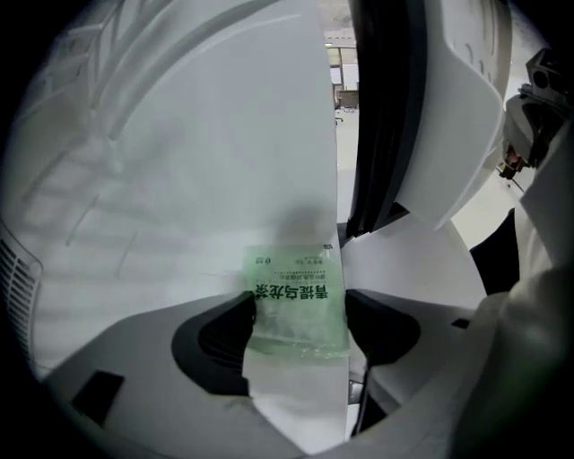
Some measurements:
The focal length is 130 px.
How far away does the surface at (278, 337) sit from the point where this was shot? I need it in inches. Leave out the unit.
2.9

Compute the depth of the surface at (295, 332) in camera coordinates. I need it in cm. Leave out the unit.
7.5

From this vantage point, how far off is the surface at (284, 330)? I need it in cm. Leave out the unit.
7.6

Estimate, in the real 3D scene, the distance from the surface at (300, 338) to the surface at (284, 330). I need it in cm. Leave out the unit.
1.1

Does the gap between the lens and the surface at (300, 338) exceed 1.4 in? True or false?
true

